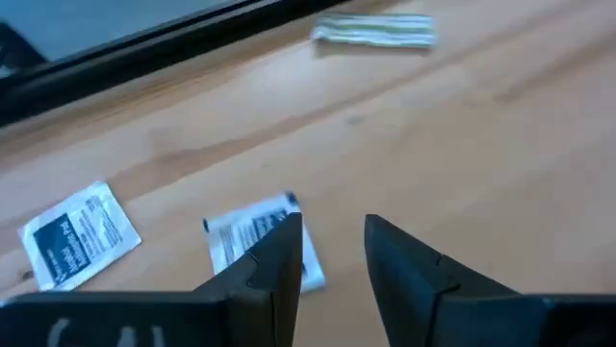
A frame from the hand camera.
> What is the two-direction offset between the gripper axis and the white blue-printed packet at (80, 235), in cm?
left 13.8 cm, then down 3.4 cm
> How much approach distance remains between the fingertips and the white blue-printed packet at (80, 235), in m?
0.053 m
